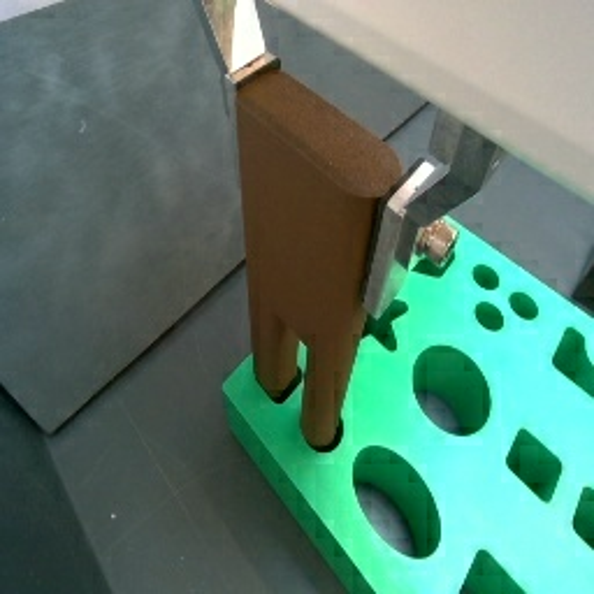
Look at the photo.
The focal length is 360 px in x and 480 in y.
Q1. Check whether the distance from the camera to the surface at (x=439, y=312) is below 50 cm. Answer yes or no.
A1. Yes

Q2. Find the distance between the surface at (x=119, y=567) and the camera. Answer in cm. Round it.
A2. 24 cm

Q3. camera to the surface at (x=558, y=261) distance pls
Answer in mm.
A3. 378 mm

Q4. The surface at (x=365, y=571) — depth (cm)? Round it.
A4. 19 cm

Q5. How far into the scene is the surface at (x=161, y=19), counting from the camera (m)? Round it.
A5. 0.32 m

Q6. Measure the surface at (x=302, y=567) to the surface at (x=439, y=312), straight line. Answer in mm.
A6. 169 mm

